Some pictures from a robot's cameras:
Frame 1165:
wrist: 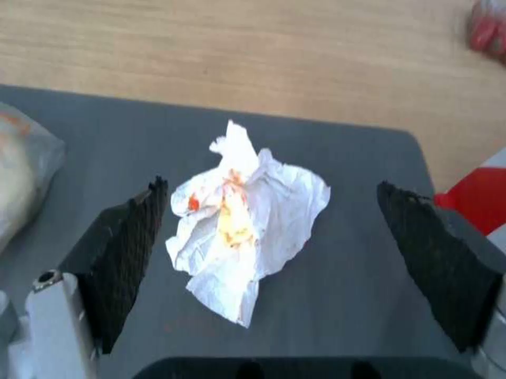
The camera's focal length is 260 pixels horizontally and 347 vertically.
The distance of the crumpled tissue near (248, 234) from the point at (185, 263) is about 1.7 inches.
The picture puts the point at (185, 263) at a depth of 6.7 inches.
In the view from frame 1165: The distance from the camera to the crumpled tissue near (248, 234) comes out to 6.6 inches.
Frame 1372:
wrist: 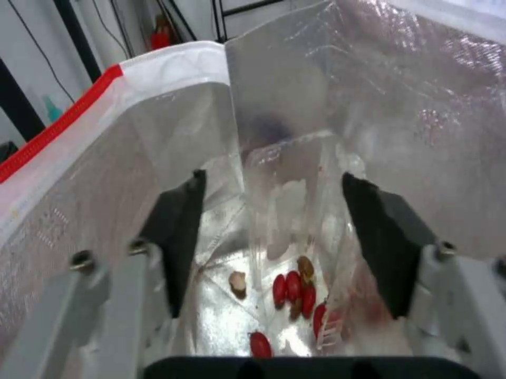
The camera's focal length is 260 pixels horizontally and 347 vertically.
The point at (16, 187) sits 6.5 inches from the camera.
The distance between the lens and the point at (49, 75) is 39.0 inches.
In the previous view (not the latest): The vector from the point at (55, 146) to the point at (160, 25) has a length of 5.5 inches.
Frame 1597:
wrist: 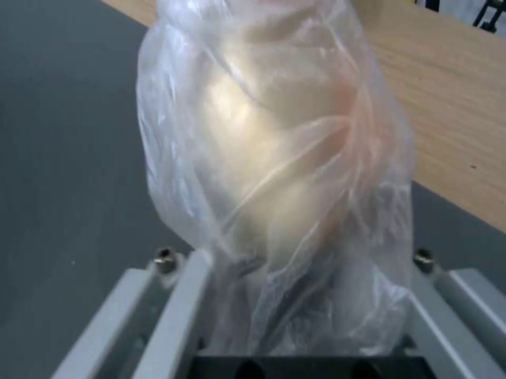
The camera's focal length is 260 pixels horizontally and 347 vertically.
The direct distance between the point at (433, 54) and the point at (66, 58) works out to 11.6 inches.
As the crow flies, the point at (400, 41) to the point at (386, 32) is 0.6 inches.
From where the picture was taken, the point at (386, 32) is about 9.6 inches away.
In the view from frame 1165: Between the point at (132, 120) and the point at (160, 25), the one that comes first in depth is the point at (132, 120).
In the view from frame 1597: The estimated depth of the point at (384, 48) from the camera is 9.1 inches.
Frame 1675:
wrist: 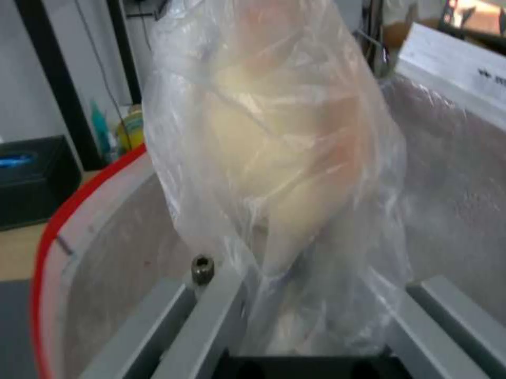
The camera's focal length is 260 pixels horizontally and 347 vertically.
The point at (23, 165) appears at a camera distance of 21.4 inches.
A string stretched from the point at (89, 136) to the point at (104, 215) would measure 27.9 inches.
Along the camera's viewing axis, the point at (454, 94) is 9.2 inches out.
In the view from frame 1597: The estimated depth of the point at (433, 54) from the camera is 9.3 inches.
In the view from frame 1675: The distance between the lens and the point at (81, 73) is 38.7 inches.
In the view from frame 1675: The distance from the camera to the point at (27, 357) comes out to 15.4 inches.
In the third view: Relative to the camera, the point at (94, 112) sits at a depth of 6.0 inches.
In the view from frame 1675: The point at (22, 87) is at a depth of 26.7 inches.
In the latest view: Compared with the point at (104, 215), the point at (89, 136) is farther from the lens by 22.8 inches.
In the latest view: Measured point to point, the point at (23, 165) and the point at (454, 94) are 29.1 inches apart.
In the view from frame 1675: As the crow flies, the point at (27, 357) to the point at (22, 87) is 21.9 inches.
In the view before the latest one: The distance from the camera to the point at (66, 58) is 6.7 inches.
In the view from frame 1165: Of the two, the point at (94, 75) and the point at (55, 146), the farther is the point at (94, 75).
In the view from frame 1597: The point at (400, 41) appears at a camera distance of 9.4 inches.
